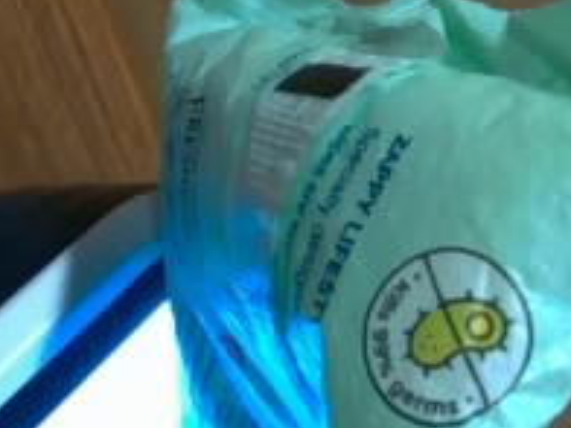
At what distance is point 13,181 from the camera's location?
22.8 cm

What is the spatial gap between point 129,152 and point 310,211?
188 mm

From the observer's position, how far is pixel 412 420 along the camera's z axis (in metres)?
0.076

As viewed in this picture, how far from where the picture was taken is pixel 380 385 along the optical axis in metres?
0.077

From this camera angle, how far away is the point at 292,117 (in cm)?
9.0

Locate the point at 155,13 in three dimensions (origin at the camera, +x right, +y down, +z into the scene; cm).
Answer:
(-3.5, -5.5, 26.0)

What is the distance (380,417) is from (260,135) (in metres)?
0.030

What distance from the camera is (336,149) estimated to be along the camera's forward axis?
0.276 feet

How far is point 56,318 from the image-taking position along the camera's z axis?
124mm

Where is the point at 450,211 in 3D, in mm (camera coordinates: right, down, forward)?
(14, 0, 77)

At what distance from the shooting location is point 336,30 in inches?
3.97

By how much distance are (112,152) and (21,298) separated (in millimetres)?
140

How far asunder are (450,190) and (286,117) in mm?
20

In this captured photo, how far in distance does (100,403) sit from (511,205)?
78mm

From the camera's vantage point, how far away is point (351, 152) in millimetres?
83

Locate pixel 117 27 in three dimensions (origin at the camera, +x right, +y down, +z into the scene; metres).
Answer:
(-0.045, -0.052, 0.264)

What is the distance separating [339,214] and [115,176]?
18.6cm

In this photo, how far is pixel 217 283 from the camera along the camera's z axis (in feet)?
0.333
